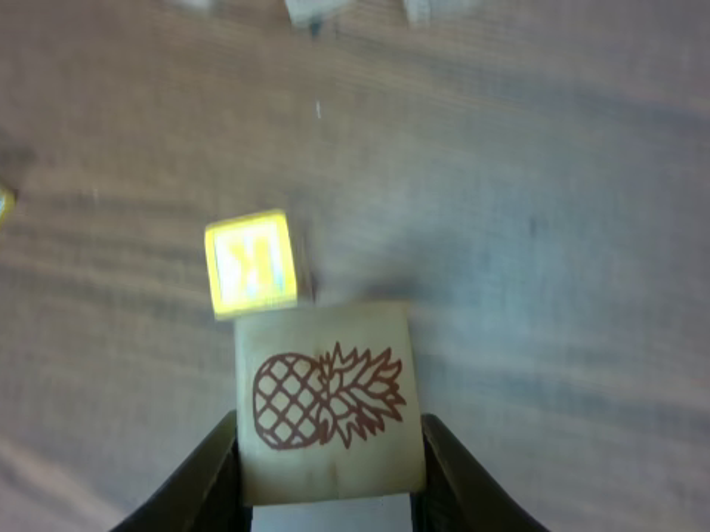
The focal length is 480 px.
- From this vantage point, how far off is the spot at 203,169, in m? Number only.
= 0.197
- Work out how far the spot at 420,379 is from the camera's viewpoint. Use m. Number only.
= 0.179
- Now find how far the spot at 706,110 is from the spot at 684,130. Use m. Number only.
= 0.011
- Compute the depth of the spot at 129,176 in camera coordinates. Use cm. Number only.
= 20.0
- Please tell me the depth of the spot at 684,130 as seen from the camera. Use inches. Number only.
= 7.1
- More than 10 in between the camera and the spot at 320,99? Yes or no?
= no
